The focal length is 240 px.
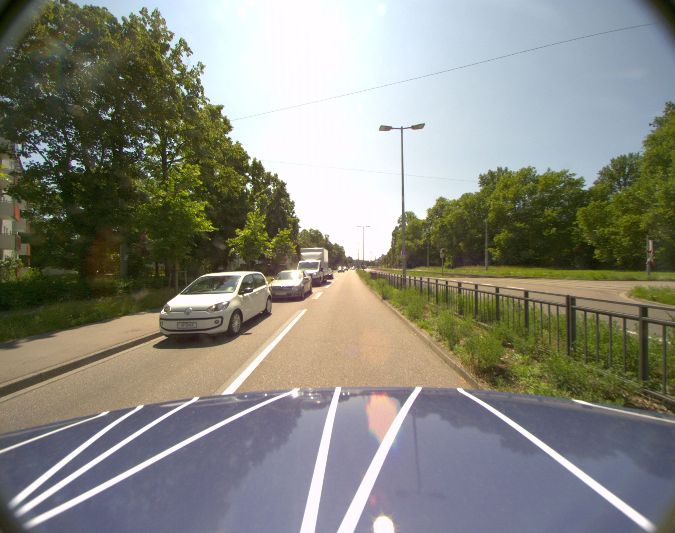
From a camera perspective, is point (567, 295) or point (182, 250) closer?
point (182, 250)

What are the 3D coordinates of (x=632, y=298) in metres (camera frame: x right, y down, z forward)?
(12.47, 1.24, 10.08)

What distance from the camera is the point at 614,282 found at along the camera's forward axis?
59.7ft

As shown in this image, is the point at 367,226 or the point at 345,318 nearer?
the point at 345,318

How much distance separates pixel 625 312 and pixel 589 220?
41.8m

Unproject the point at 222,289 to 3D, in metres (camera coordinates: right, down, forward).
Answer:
(-3.42, 0.60, 6.99)

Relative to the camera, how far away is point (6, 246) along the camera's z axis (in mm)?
19229

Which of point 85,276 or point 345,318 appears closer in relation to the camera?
point 345,318

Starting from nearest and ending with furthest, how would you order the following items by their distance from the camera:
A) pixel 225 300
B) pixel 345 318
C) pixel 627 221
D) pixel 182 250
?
pixel 225 300 → pixel 345 318 → pixel 182 250 → pixel 627 221

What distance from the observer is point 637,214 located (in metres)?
34.8

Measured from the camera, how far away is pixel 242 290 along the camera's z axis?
6783 millimetres

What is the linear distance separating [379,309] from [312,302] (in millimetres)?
3536

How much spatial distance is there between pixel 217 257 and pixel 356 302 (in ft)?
61.4

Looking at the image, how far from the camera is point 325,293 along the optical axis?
14.7 metres

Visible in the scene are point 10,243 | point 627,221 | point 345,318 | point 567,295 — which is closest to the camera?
point 345,318

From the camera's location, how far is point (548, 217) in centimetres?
4766

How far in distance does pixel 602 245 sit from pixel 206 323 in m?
51.7

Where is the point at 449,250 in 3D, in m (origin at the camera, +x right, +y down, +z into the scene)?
(30.95, -5.10, 66.02)

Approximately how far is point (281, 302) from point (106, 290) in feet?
27.0

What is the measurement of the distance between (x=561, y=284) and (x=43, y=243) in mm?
71774

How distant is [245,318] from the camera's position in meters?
6.01

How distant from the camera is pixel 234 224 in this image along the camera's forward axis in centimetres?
2408

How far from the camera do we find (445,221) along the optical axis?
216 feet
